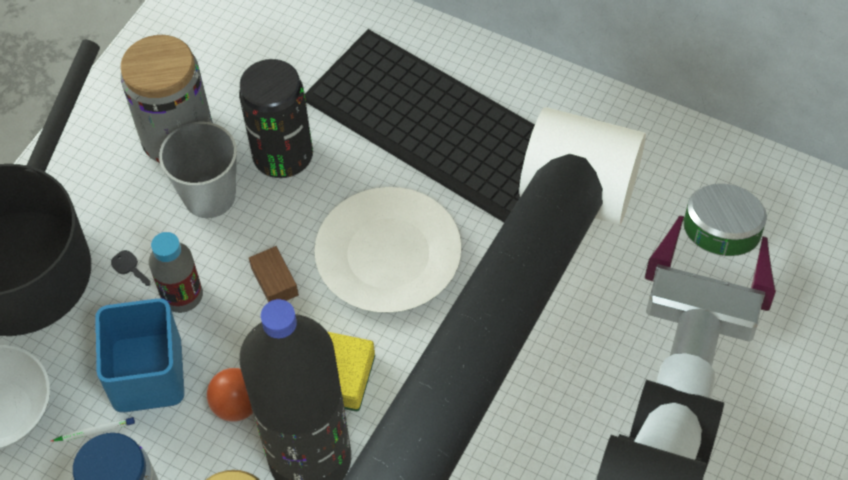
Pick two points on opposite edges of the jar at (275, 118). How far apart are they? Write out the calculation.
Real size ≈ 7.1 cm
Opposite edges: (245, 123), (307, 113)
Size in pixels = sqrt((307 - 245)^2 + (123 - 113)^2) = 63 px
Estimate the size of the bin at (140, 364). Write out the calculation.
Real size ≈ 11.5 cm
Opposite edges: (132, 302), (146, 409)
Size in pixels = sqrt((146 - 132)^2 + (409 - 302)^2) = 108 px
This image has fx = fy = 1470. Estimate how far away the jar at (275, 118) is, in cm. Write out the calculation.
Distance from the camera = focal length * real size / size in pixels = 1470 * 7.1 / 63 = 165.7 cm
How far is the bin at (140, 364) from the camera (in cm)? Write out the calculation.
Distance from the camera = focal length * real size / size in pixels = 1470 * 11.5 / 108 = 156.5 cm
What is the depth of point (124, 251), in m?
1.683
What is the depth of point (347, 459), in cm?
151.9
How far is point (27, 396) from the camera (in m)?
1.589
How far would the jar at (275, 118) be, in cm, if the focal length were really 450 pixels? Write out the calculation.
Distance from the camera = focal length * real size / size in pixels = 450 * 7.1 / 63 = 50.7 cm
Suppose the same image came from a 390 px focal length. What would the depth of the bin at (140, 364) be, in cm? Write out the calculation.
Distance from the camera = focal length * real size / size in pixels = 390 * 11.5 / 108 = 41.5 cm
